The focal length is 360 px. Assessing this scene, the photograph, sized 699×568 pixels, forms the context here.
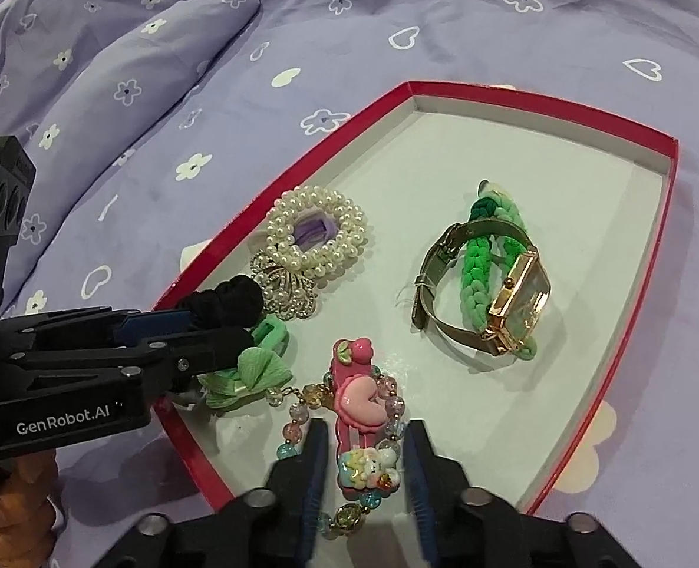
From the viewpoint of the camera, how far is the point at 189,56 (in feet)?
1.547

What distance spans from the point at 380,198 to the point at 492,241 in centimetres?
8.2

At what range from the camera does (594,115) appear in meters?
0.174

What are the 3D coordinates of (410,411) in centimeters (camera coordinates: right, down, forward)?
(2.4, 4.9, 13.3)

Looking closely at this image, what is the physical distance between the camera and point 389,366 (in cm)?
14.9

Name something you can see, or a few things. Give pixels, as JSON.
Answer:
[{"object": "purple bedspread", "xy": [472, 20]}]

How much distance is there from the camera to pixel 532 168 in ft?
0.628

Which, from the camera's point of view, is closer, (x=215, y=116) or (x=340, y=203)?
(x=340, y=203)

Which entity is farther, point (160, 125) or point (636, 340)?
point (160, 125)

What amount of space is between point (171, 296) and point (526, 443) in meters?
0.203

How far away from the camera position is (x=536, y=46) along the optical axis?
0.243 meters

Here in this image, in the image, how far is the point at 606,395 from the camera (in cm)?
10.6

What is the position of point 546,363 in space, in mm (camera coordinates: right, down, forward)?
(77, 29, 124)

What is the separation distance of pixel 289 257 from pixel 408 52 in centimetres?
26.9

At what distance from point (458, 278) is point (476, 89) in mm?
163

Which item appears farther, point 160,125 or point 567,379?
point 160,125

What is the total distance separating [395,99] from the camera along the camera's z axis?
26.5 centimetres

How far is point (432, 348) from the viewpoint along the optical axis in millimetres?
147
